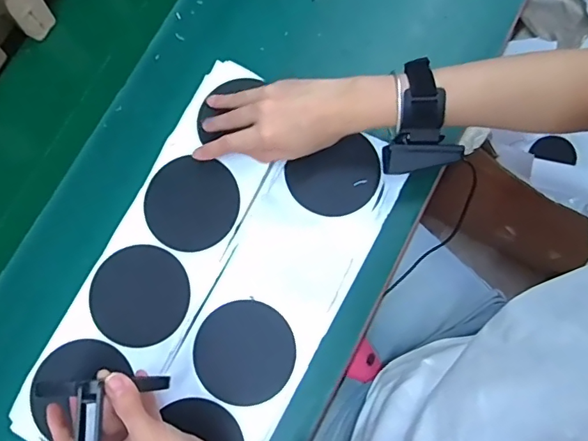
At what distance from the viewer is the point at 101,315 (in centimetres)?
45.9

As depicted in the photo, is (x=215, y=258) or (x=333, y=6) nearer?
(x=215, y=258)

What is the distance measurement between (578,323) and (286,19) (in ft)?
1.393

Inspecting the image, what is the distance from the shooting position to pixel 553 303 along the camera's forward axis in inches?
12.05

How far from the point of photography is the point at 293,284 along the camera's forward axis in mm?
471

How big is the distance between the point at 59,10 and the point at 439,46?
0.435 meters

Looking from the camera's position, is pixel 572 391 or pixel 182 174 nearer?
pixel 572 391

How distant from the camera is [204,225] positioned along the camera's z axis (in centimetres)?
47.4

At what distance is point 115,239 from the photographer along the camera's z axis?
47.5cm

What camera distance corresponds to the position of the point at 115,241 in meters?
0.474

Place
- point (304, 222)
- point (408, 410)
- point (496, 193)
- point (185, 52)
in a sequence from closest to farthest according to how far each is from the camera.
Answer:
point (408, 410), point (304, 222), point (185, 52), point (496, 193)

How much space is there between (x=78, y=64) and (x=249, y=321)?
0.376 meters

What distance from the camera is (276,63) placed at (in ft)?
1.756

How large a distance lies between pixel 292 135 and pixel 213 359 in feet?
0.725

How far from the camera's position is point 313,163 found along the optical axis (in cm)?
49.6

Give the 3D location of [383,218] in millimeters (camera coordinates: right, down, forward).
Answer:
(89, -2, 486)

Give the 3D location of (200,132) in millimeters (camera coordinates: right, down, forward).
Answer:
(-94, -89, 491)

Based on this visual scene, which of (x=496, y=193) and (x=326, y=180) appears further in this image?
(x=496, y=193)

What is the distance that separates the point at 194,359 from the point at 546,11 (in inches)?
32.92

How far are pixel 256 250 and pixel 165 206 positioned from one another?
0.328 ft

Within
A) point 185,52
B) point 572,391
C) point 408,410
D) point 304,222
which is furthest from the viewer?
point 185,52

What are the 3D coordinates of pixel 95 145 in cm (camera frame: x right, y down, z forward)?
(-21.1, -8.0, 51.9)

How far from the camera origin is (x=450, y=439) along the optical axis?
0.312 meters
